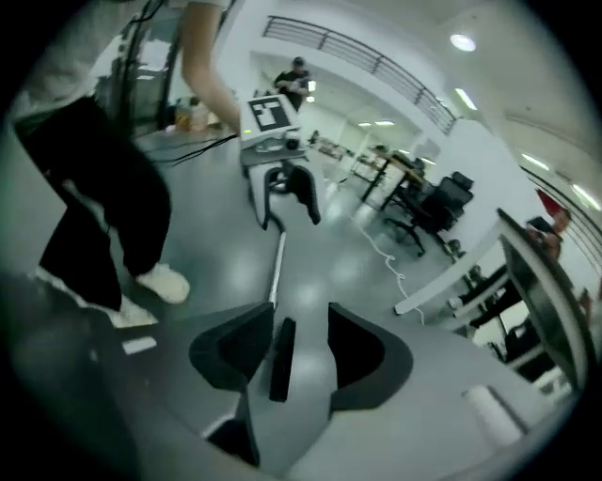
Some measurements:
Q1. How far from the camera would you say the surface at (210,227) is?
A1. 69.2 cm

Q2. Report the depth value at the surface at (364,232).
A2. 123.7 cm

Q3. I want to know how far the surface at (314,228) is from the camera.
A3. 99.4 cm

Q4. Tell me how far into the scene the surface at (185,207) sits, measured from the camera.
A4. 73.6 cm

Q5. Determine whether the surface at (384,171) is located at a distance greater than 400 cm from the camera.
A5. no

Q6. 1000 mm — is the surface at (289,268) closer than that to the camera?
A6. yes

